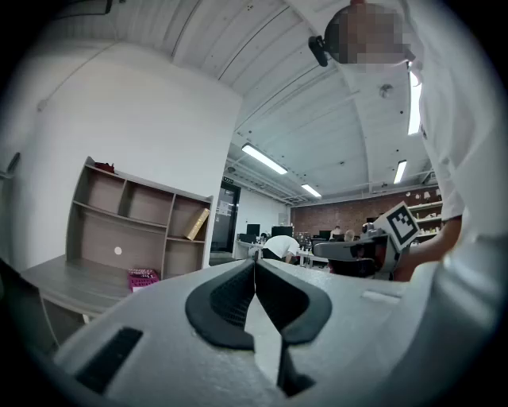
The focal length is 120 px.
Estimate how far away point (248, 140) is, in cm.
241.2
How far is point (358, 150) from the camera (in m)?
2.115
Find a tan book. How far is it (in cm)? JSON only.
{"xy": [197, 224], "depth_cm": 71.6}
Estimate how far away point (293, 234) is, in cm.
265.9
